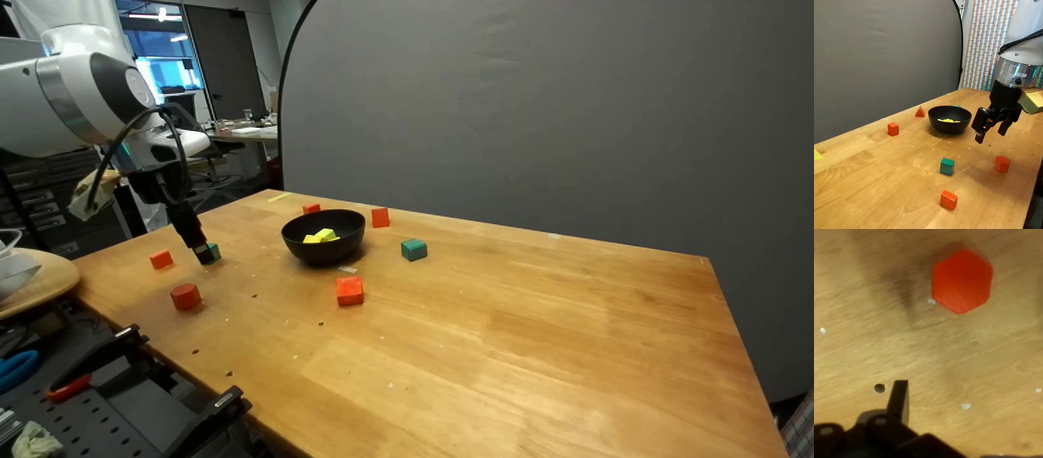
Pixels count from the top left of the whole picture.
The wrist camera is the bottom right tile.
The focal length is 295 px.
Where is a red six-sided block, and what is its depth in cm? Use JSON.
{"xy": [963, 281], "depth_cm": 17.5}
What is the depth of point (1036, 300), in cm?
21.4
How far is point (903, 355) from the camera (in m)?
0.23
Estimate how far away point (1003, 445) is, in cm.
28.7
